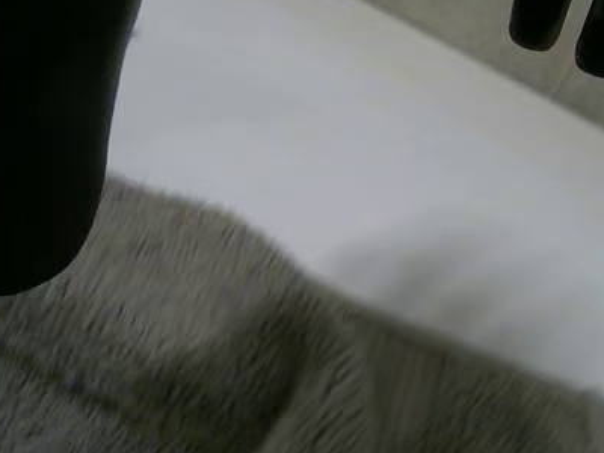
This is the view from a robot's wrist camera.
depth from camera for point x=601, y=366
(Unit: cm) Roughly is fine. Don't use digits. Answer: twenty-four centimetres
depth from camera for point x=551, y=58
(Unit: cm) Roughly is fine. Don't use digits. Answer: fifty-four centimetres
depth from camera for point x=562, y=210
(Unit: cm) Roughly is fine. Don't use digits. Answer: thirty-five centimetres
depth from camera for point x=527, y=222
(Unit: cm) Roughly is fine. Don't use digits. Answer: thirty-two centimetres
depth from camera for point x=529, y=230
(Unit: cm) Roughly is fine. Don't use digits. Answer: thirty-two centimetres
